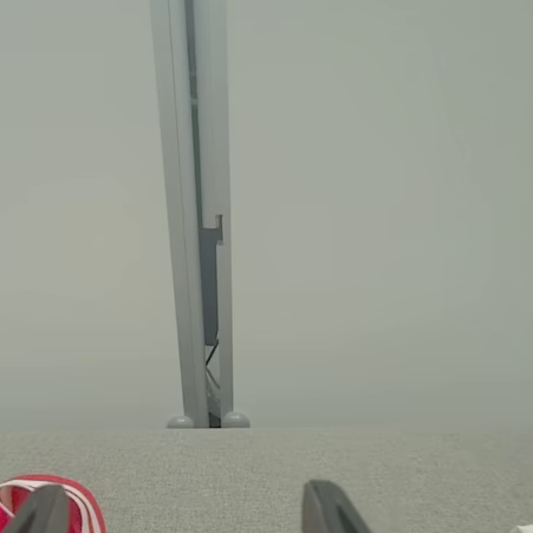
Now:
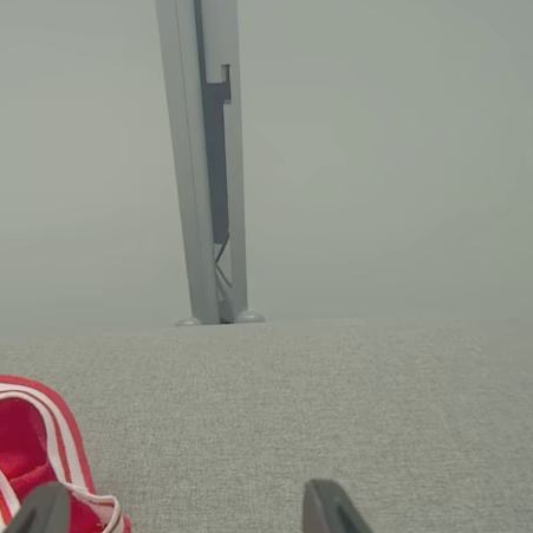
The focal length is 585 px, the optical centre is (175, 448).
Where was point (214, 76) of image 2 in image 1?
[209, 223]
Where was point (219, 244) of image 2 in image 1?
[210, 346]
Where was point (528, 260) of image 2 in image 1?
[477, 377]
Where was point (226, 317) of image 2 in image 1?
[214, 414]
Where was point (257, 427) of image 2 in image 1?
[238, 518]
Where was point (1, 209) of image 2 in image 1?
[22, 319]
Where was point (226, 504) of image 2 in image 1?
out of view
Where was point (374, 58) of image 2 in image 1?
[341, 213]
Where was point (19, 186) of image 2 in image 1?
[39, 300]
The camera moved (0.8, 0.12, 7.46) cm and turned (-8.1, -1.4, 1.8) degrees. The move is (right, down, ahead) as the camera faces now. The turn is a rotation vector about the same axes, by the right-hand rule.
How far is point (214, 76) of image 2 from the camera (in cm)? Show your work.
In image 1: (209, 223)
Lens distortion: small
Without the rotation = (209, 223) rotated by (8.1, 1.4, -1.8) degrees = (217, 120)
Shift in y = 120 − 76 = 44 px
Pixels from centre = 120 − 448 = -328 px
Depth = (focal length × move down − pixels from centre × move ahead) / shift = (585 × 0.12 − (-328) × 7.46) / 44 = (70.2 − (-2446.88)) / 44 = 2517.08 / 44 = 57.2 cm
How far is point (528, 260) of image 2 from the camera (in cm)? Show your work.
In image 1: (477, 377)
Lens distortion: too large to triangulate
Estimated depth ≈ 64.9 cm
